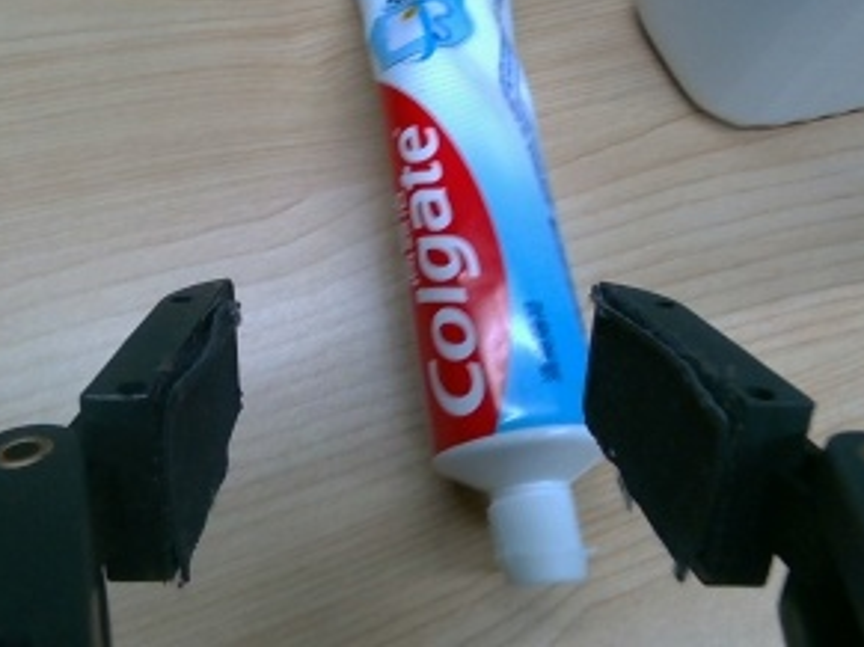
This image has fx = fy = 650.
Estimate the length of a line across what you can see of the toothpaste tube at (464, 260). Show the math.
Physical span ≈ 3.5 cm
Opposite edges: (411, 270), (560, 243)
Span in the image = √((560 − 411)² + (270 − 243)²) = 151 px
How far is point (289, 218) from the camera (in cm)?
18.0
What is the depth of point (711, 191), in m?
0.192
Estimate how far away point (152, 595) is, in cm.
14.0
